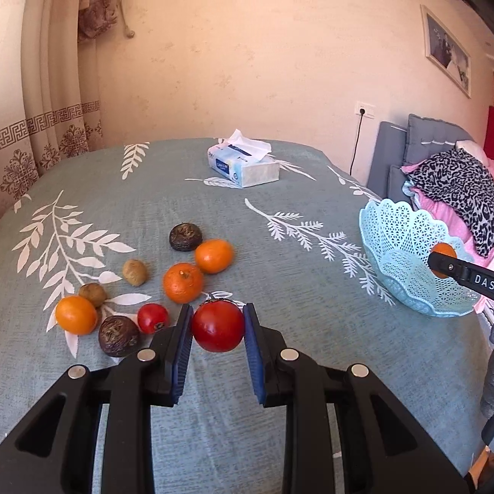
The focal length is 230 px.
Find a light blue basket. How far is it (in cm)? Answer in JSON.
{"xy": [400, 237], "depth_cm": 28.8}
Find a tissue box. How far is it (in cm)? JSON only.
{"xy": [231, 162], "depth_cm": 40.1}
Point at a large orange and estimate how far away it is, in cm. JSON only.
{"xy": [75, 312], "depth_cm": 17.3}
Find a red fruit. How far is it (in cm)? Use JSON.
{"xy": [219, 325], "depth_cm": 10.2}
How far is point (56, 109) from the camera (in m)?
0.54
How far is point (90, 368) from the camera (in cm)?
16.1
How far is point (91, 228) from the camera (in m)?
0.31
